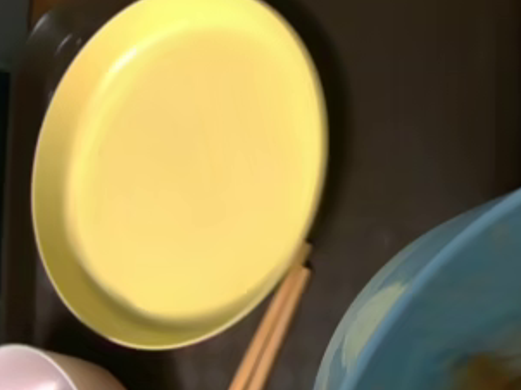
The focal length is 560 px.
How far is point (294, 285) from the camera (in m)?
0.262
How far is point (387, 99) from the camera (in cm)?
25.1
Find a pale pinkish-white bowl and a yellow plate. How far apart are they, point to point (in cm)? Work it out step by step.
Pale pinkish-white bowl: at (23, 378), depth ≈ 30.8 cm
Yellow plate: at (185, 140), depth ≈ 29.6 cm
Gap in the image plane ≈ 15.8 cm
Depth gap = 30.8 - 29.6 = 1.2 cm
Straight-line distance = √(gap in the image plane² + depth gap²) = √(15.8² + 1.2²) = 15.8 cm
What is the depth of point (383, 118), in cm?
25.1
